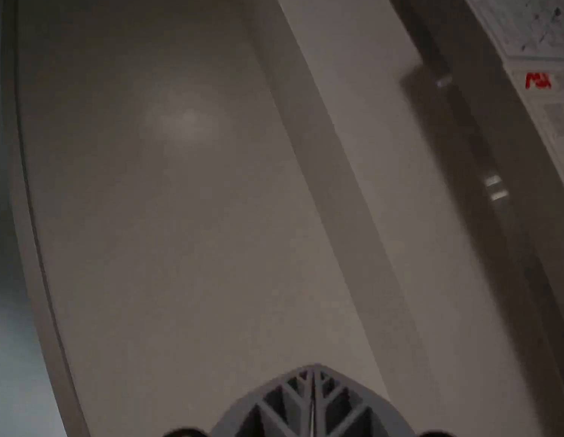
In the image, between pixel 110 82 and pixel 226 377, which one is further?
pixel 110 82

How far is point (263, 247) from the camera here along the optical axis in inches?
21.70

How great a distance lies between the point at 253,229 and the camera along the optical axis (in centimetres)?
55.9

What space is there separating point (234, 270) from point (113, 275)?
187 millimetres

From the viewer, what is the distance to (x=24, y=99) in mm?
650

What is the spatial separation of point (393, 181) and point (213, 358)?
0.38m

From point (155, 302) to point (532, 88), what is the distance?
1.701 ft

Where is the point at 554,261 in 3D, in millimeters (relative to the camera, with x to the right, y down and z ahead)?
(119, 17, 143)

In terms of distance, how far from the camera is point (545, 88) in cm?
18.5

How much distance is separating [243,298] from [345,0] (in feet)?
1.28

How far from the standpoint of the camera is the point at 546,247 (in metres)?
0.14

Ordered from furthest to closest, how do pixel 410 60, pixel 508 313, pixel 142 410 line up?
pixel 142 410 → pixel 410 60 → pixel 508 313

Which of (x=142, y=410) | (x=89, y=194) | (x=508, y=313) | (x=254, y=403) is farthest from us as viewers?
(x=89, y=194)

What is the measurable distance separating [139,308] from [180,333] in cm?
7.3

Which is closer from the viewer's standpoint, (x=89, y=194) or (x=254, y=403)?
(x=254, y=403)

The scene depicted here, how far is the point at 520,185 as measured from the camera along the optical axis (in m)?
0.15

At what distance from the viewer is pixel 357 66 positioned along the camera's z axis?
307mm

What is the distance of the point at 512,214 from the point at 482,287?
0.12 meters

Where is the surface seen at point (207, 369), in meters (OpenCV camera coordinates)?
(-0.110, 0.215, 0.507)

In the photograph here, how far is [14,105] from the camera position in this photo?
64.9 cm

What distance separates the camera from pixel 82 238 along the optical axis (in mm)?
572

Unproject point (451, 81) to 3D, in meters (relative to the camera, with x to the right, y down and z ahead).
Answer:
(0.079, -0.066, 0.169)

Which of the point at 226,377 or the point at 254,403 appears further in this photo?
the point at 226,377
